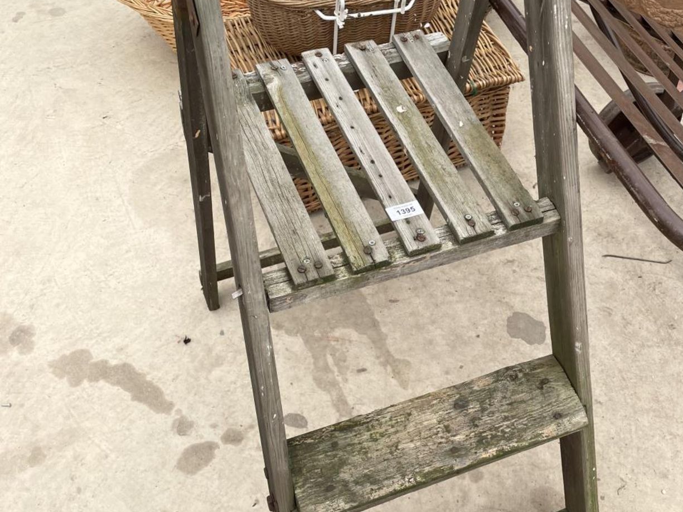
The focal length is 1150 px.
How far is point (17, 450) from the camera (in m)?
1.772
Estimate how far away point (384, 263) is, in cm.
139.4
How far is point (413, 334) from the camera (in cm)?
194.2
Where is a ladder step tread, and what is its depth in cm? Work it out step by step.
Location: (431, 439)
Endpoints: (294, 486), (573, 389)
Size in the image = sqrt((573 - 294)^2 + (486 - 389)^2) = 295 px
Physical size ≈ 37.4 cm
Depth = focal length * physical size / size in the image = 1150 * 37.4 / 295 = 145.8 cm
